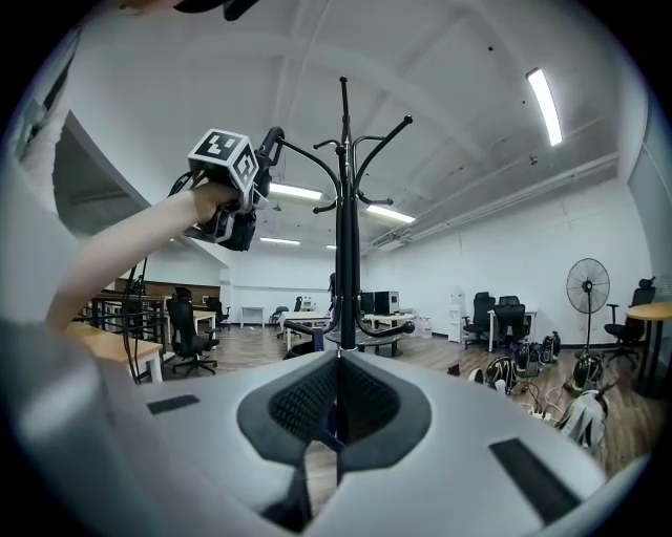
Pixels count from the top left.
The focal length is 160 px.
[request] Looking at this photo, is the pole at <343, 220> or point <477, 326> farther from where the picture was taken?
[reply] point <477, 326>
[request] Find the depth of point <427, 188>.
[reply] 3.44 meters
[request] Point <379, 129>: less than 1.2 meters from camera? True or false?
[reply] false
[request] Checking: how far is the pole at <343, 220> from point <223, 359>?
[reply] 3.29 meters
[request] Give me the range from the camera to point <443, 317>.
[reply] 3.52 meters
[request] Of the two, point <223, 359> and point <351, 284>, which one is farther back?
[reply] point <223, 359>
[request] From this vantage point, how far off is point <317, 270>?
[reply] 6.33 meters
